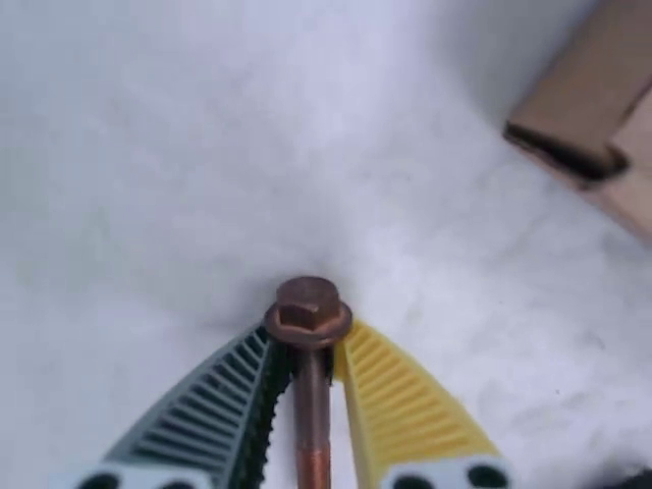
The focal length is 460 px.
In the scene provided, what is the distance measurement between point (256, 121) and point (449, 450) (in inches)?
3.12

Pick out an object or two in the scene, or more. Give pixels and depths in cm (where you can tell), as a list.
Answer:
- copper bolt (309, 311): 10.8 cm
- box (595, 122)

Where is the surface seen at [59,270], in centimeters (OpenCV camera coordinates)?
(-6.8, 0.6, 11.8)

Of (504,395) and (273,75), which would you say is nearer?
(273,75)

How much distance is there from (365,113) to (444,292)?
5.0 centimetres

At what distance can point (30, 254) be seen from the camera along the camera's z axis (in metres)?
0.116

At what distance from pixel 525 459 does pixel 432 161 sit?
95mm

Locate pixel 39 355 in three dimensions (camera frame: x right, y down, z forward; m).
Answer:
(-0.078, 0.030, 0.125)

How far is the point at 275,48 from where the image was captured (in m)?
0.102

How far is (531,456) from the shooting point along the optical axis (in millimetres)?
137

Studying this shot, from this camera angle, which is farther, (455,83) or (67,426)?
(67,426)

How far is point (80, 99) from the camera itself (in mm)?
105

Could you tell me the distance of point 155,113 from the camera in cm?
10.6

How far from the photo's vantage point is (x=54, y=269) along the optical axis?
118 mm

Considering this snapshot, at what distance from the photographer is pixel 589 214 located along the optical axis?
0.114m

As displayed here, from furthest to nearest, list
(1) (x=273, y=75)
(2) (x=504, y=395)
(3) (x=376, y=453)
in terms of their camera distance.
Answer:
(2) (x=504, y=395)
(1) (x=273, y=75)
(3) (x=376, y=453)

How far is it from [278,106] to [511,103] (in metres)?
0.053

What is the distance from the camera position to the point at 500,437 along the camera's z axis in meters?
0.135
